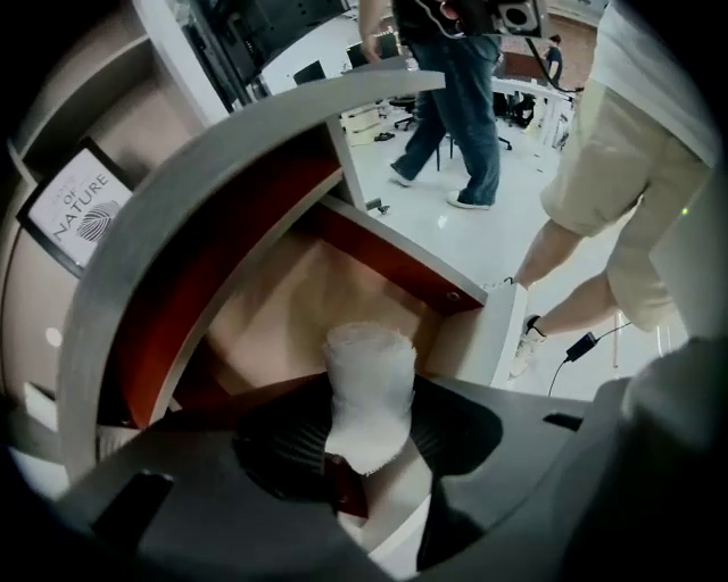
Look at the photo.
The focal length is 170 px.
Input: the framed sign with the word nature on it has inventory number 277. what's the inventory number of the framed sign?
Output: number 277
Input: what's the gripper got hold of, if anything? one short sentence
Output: it seems to be holding a white, rough-edged cylinder that looks like a roll.
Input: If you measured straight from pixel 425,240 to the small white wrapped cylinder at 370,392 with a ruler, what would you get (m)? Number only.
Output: 0.927
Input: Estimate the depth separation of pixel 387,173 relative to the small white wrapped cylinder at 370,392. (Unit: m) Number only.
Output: 1.101
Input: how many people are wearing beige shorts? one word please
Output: one
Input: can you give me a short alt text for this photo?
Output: a fisheye view of a gripper by a wooden shelf or drawer, with people standing in a bright room behind it.
